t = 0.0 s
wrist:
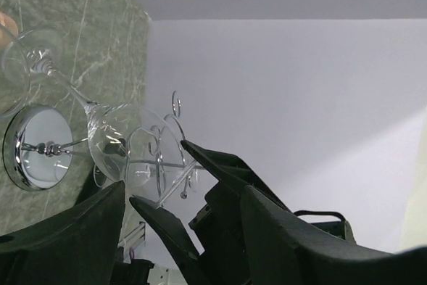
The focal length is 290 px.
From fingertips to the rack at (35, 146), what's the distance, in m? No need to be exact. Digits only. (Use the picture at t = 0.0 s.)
0.41
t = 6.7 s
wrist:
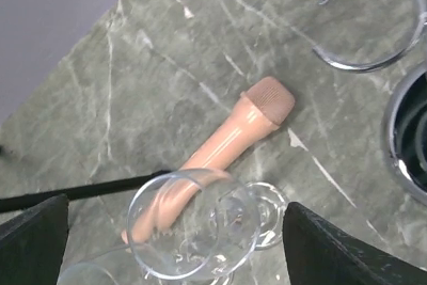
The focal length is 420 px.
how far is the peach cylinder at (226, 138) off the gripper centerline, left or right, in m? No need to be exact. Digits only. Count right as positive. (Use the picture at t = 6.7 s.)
0.04
